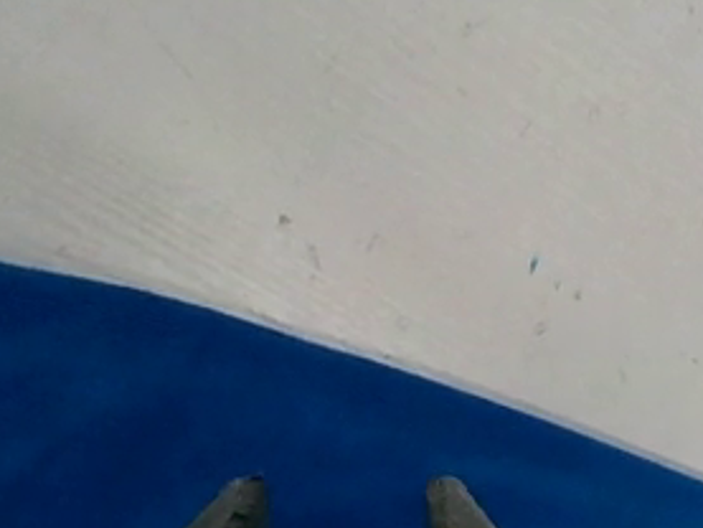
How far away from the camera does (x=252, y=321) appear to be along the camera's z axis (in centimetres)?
25.6

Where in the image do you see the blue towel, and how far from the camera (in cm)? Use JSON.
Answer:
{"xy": [82, 442], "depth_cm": 23.9}

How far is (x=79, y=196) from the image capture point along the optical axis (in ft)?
0.787

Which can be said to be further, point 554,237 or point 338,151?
point 554,237

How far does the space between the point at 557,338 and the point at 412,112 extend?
0.080 metres

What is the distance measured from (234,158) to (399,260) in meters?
0.053

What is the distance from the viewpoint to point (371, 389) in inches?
10.56

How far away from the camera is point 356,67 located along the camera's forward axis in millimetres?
268

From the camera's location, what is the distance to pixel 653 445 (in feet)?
1.003

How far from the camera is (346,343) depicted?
26.6cm

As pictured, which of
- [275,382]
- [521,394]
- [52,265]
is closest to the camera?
[52,265]

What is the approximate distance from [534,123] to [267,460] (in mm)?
124

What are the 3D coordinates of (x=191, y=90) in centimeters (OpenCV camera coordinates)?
(-3.9, -4.3, 25.1)

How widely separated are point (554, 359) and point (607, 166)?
61 mm

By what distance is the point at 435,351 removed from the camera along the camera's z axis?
0.276 m

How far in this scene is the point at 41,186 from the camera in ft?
0.777

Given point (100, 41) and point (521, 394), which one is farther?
point (521, 394)

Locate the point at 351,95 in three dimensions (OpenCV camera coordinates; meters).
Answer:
(0.000, -0.045, 0.267)
